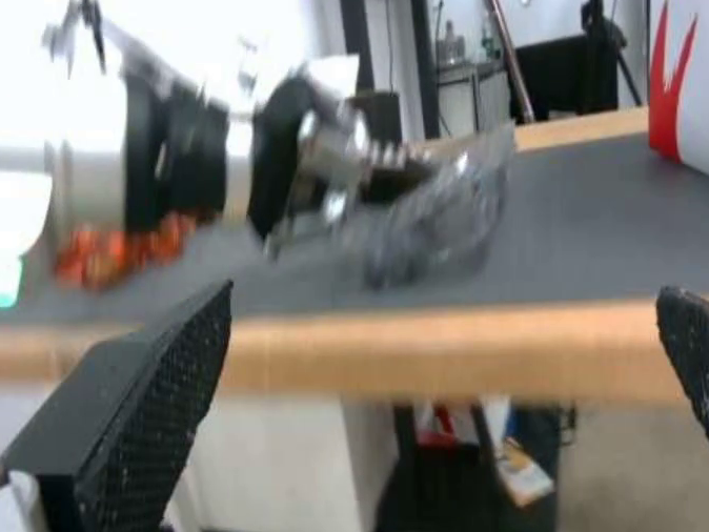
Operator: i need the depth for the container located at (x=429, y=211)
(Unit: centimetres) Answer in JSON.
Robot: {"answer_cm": 28}
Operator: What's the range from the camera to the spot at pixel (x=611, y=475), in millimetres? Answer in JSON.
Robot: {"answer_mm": 1256}
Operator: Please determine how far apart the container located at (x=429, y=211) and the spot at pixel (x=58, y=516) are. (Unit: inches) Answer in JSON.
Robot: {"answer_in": 9}
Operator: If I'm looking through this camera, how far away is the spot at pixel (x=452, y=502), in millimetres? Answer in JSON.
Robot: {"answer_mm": 1220}
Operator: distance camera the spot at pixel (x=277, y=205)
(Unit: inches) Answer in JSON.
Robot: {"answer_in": 12}
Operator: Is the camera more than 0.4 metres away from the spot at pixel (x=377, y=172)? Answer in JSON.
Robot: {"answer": false}
